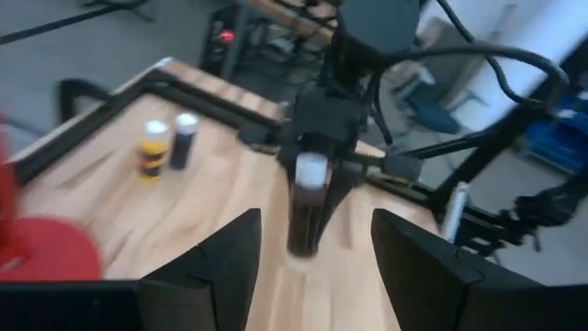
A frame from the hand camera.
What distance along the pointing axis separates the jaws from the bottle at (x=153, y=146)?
0.316m.

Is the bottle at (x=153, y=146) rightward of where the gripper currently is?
No.

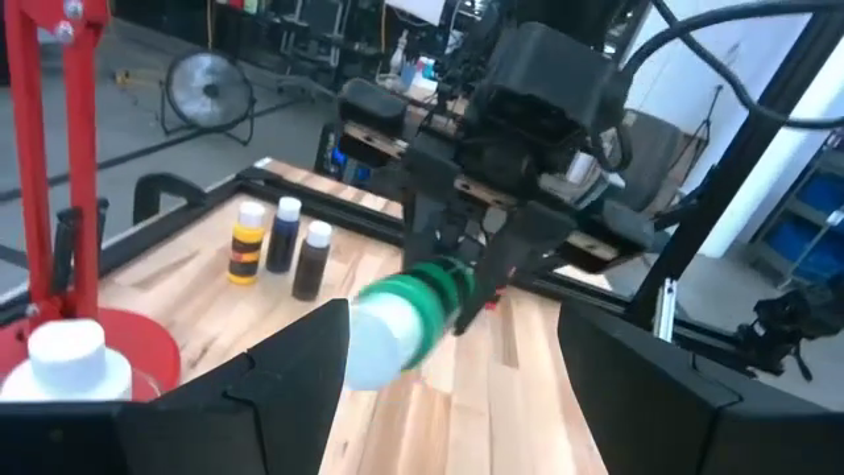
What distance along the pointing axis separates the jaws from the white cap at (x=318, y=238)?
0.379m.

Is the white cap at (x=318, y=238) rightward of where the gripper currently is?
No.

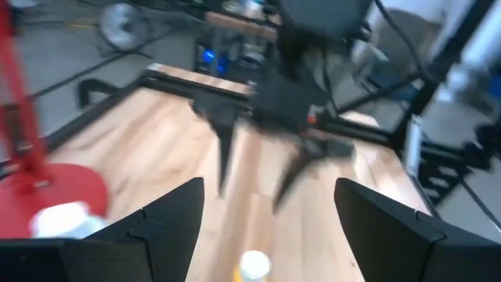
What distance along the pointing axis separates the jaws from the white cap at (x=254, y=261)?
0.095m.

